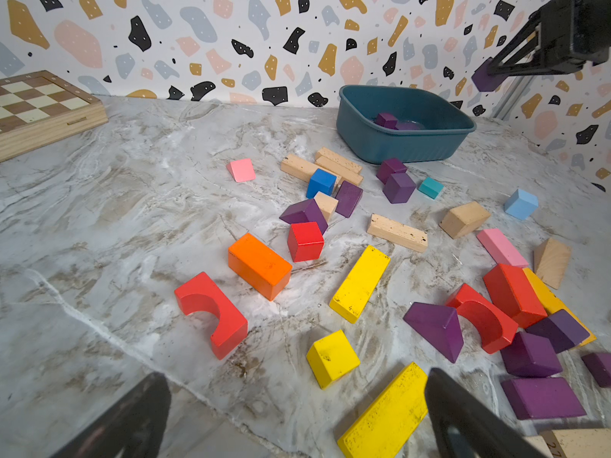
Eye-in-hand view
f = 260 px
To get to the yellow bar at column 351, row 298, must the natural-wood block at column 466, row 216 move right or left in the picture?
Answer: Left
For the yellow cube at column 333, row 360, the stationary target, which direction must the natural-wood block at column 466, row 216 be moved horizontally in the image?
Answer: Left
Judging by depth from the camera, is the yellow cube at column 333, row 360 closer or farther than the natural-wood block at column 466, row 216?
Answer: Closer
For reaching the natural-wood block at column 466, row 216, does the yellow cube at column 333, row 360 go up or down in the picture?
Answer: Up
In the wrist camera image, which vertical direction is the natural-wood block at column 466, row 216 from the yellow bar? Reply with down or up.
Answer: Up
